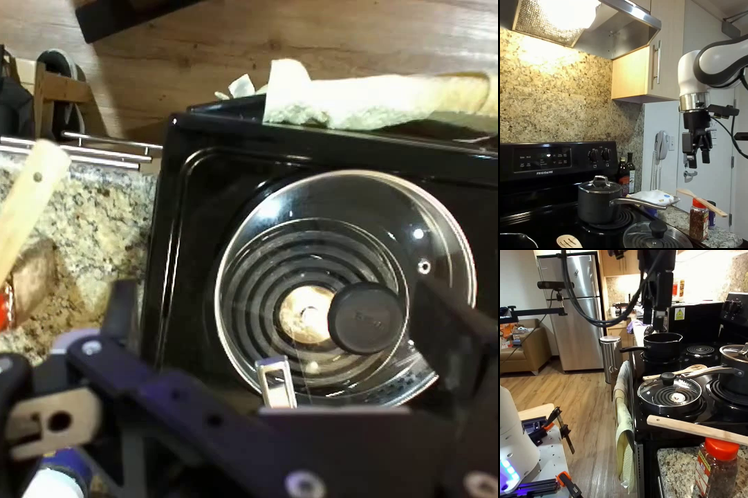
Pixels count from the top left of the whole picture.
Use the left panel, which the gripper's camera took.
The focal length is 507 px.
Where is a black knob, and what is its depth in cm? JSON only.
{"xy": [366, 317], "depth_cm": 35.1}
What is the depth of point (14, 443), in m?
0.10
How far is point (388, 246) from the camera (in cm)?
41.7
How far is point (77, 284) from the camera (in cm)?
50.5
